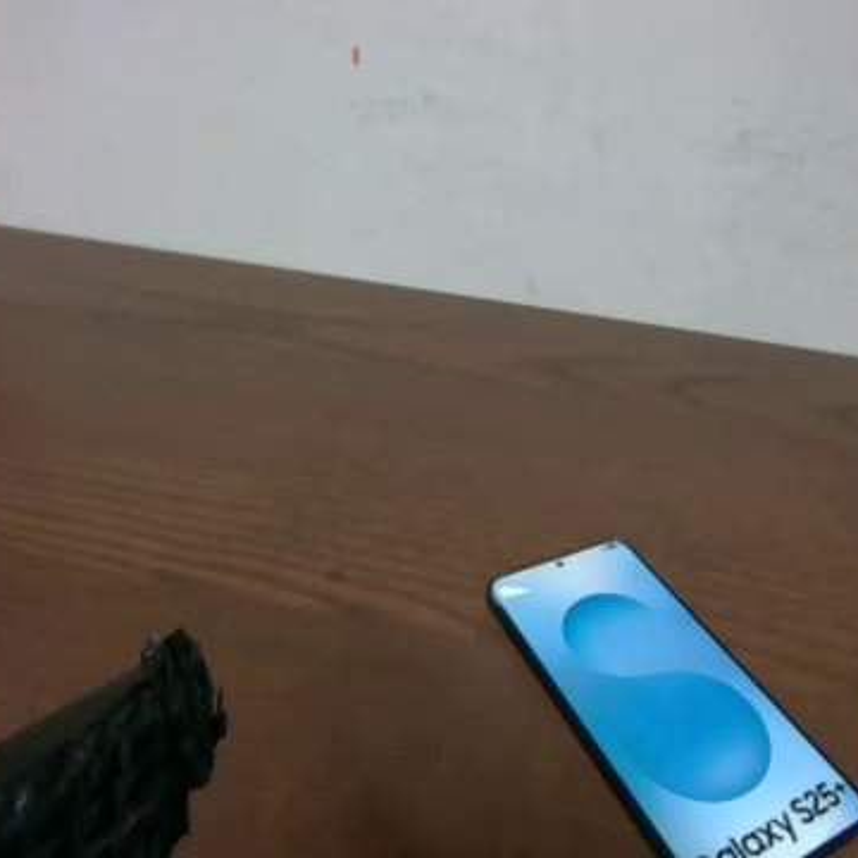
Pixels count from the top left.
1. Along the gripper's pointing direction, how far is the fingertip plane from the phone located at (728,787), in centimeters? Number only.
11.3
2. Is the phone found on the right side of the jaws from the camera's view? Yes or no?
Yes.
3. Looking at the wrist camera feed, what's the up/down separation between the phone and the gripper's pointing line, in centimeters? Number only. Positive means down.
15.4
